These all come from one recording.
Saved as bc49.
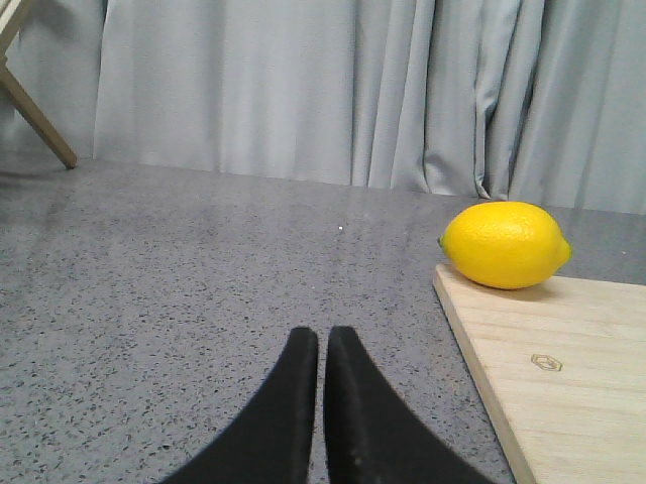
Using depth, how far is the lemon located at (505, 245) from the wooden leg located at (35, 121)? 522 mm.
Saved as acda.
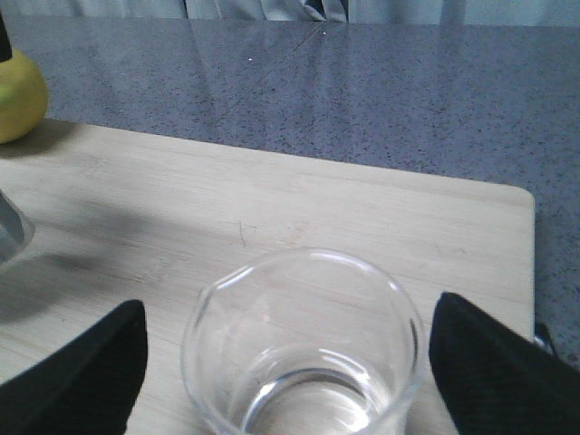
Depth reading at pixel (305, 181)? 242 mm.
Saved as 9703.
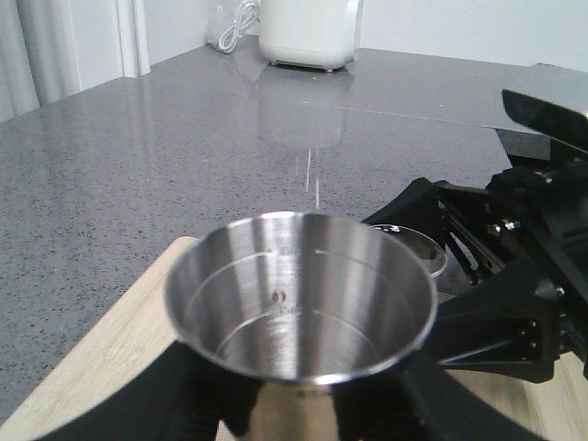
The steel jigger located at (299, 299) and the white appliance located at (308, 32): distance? 872 mm.
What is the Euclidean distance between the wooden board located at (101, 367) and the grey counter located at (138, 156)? 318 mm.
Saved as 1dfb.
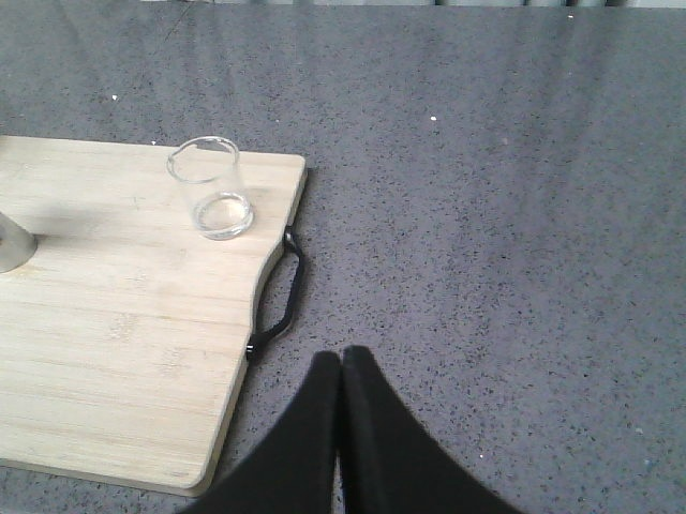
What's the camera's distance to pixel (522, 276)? 377 mm.
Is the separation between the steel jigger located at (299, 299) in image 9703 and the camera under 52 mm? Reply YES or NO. NO.
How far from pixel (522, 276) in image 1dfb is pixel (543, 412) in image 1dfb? 102 mm.
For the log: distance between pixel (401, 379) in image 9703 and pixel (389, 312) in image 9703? 17 mm.
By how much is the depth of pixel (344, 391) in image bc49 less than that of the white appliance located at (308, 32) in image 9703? 814 mm.
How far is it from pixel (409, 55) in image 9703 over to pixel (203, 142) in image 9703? 834 mm.
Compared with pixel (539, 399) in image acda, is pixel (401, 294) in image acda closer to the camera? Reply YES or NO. NO.
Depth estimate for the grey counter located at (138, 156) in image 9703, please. 510 mm.
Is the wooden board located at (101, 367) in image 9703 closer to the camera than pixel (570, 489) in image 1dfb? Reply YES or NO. YES.
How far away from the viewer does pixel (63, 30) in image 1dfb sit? 673 mm.
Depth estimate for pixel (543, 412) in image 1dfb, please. 310 mm.
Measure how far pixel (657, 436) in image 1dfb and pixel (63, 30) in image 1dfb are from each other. 757 mm.
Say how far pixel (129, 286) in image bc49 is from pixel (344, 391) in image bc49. 321 mm.
